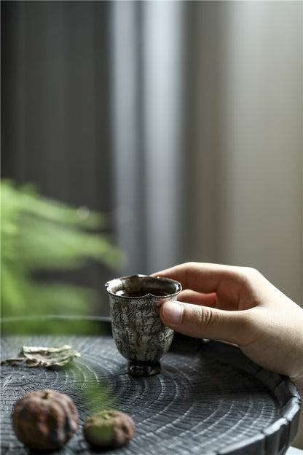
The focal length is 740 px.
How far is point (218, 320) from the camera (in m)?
0.534
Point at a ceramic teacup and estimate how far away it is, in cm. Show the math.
Location: (141, 319)
Opposite edges: (139, 275), (143, 375)
Span in pixels = √((143 − 139)² + (375 − 275)²) = 100 px
Actual span ≈ 7.4 cm
Depth = focal length × actual span / span in pixels = 740 × 7.4 / 100 = 54.8 cm
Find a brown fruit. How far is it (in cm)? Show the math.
Location: (44, 419)
Opposite edges: (12, 421), (78, 417)
Span in pixels = √((78 − 12)² + (421 − 417)²) = 66 px
Actual span ≈ 3.9 cm
Depth = focal length × actual span / span in pixels = 740 × 3.9 / 66 = 43.7 cm
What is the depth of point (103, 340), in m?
0.641
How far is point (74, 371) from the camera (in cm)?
56.0
